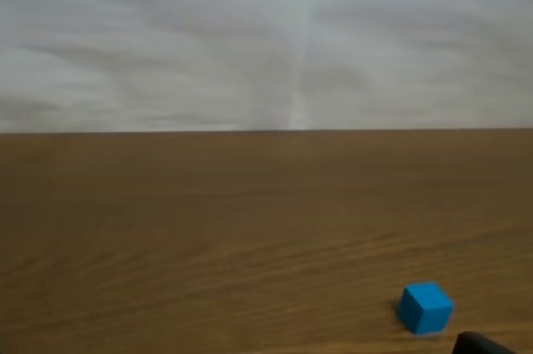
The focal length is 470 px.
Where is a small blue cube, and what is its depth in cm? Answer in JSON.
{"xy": [425, 307], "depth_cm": 34.3}
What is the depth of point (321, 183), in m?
0.545
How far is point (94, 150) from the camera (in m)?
0.572
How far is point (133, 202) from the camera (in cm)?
47.8
